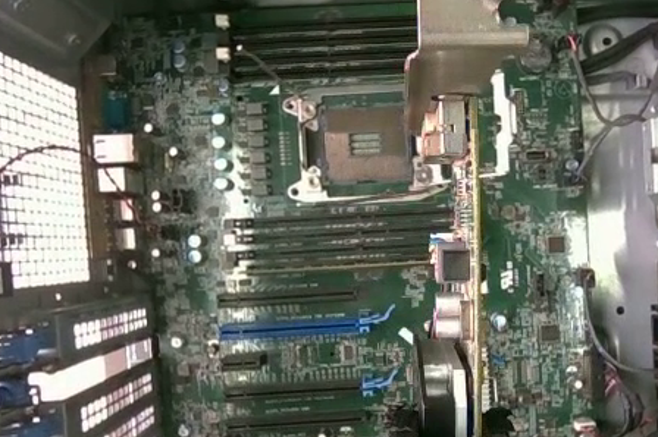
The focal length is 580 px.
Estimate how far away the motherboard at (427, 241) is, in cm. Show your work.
True size: about 28.7 cm
Endpoints: (144, 263), (585, 230)
Size in the image = sqrt((585 - 144)^2 + (263 - 230)^2) = 442 px
Distance = focal length * true size / size in the image = 580 * 28.7 / 442 = 37.7 cm
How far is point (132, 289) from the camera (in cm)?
36.3
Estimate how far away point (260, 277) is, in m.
0.372
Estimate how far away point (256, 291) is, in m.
0.372
